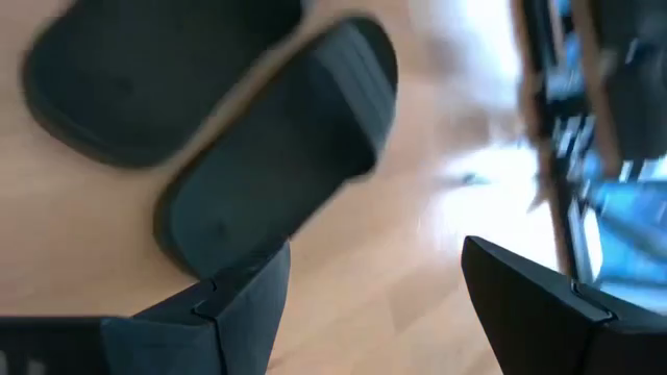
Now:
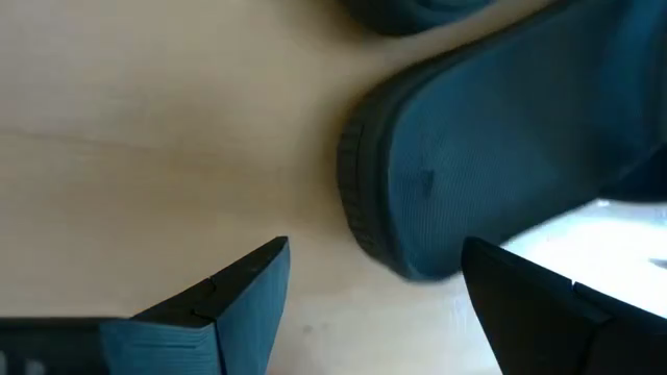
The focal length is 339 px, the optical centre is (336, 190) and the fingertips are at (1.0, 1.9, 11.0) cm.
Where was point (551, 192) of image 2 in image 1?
[311, 189]
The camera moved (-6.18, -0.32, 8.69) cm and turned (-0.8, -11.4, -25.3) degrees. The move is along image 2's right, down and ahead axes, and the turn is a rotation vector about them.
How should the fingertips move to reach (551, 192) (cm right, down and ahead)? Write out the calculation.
Match in image 1: (311, 189)
Lens distortion: small
Corrected for the turn = (311, 189) rotated by (0.8, 11.4, 25.3) degrees = (380, 188)
Disparity in x = 380 - 551 = -171 px
Pixels from centre = 380 - 336 = 44 px
Depth = (focal length × move right - pixels from centre × move ahead) / disparity = (339 × (-6.18) - 44 × 8.69) / (-171) = (-2095.02 - 382.36) / (-171) = -2477.38 / (-171) = 14.5 cm
Right of the camera = (x - centre x) × depth / focal length = (551 - 336) × 14.5 / 339 = 9.2 cm
Down from the camera = (y - centre y) × depth / focal length = (192 - 190) × 14.5 / 339 = 0.1 cm
Offset = (right, down, depth) - fingertips = (9.2, 0.1, 14.5) - (1.0, 1.9, 11.0) = (8.2, -1.8, 3.5) cm
Between the fingers? no
